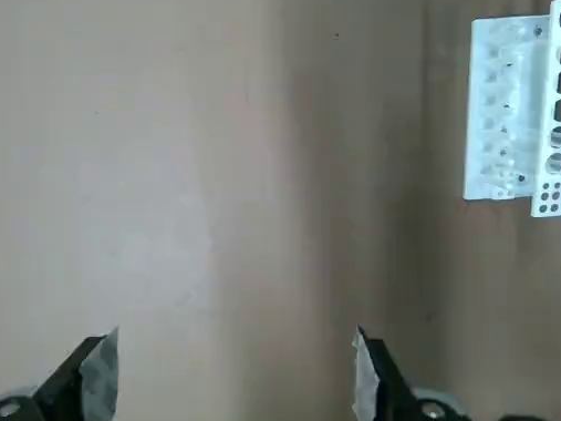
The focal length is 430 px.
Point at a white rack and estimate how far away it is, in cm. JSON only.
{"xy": [542, 143], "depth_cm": 45.8}
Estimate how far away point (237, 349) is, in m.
0.596
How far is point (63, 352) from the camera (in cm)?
58.3
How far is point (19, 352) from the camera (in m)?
0.580
